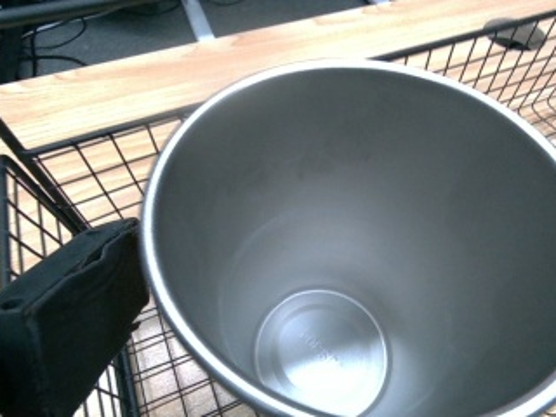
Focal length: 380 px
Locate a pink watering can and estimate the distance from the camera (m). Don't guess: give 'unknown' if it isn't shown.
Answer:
unknown
